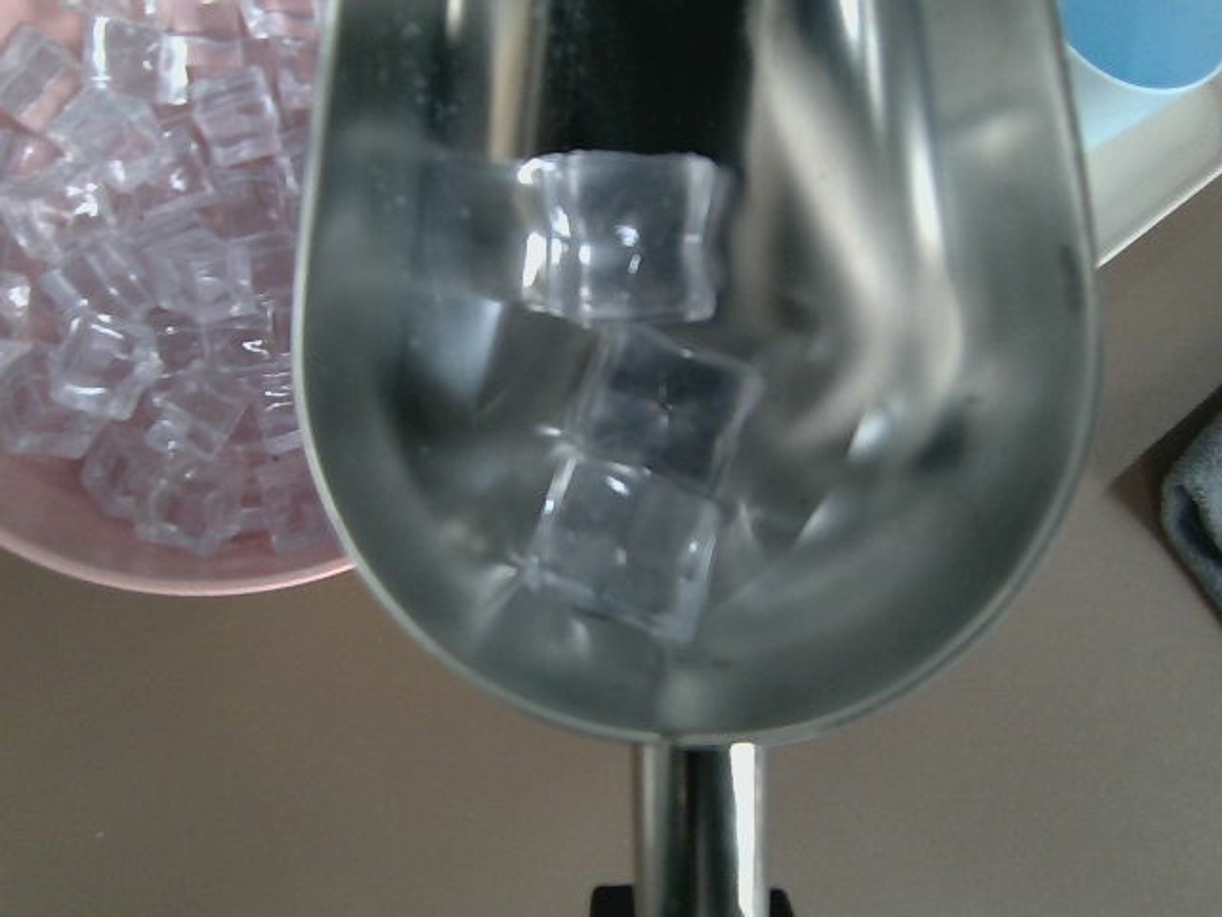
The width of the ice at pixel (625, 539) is 0.025 m.
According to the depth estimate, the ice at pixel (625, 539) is 0.127 m from the camera.
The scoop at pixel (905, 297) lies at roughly 0.143 m from the camera.
